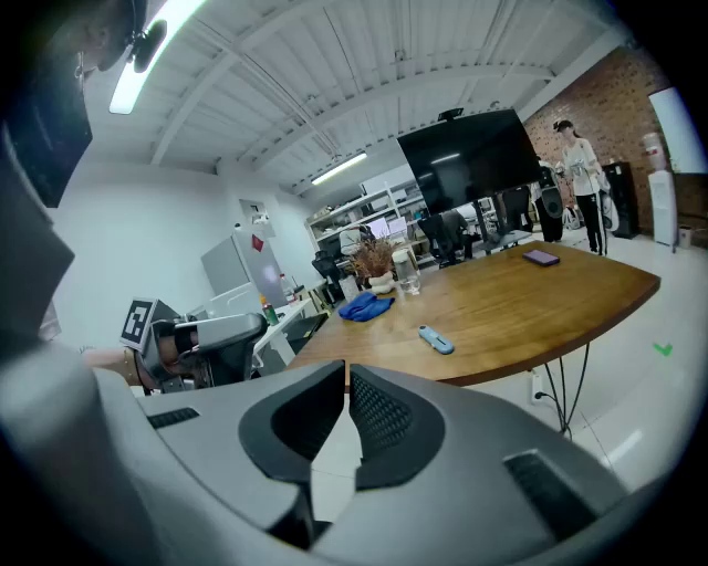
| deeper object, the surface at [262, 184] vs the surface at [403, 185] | The surface at [403, 185] |
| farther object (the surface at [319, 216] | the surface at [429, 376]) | The surface at [319, 216] |
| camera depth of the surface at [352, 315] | 0.57m |
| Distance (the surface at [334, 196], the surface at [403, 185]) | 1.57m |
